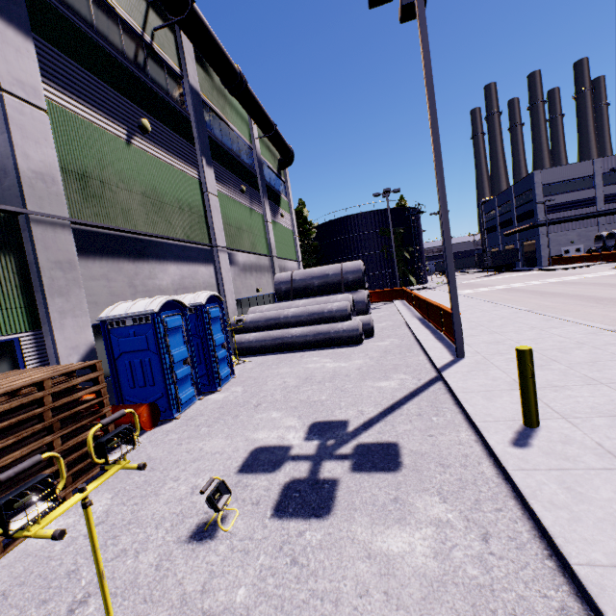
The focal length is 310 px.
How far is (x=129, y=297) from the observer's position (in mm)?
9078

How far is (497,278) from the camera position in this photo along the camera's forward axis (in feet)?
131

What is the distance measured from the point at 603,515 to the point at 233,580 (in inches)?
141

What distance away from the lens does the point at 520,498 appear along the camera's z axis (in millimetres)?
3422

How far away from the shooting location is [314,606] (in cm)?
263

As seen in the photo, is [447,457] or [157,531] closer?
[157,531]

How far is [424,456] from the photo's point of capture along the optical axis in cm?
449

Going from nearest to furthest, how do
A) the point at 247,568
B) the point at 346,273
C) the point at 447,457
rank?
the point at 247,568
the point at 447,457
the point at 346,273

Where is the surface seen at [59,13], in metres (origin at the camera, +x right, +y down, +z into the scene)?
(-6.49, -7.67, 8.04)

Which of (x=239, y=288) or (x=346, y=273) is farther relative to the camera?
(x=346, y=273)

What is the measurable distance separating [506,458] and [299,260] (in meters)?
26.9

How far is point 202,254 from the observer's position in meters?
13.3

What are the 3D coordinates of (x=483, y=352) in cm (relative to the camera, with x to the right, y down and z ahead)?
(487, 124, 853)

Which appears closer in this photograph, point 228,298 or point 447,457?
point 447,457

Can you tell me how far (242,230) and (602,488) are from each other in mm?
17293

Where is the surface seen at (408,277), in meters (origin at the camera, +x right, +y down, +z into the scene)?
(15.46, -4.66, 47.34)

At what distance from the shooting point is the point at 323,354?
464 inches

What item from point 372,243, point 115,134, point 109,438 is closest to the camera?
point 109,438

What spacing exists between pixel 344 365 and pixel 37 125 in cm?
981

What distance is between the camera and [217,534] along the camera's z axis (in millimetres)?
3602

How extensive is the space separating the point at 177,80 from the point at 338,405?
1515cm

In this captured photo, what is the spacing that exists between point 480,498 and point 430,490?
541mm

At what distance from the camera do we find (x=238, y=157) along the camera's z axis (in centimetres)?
1864
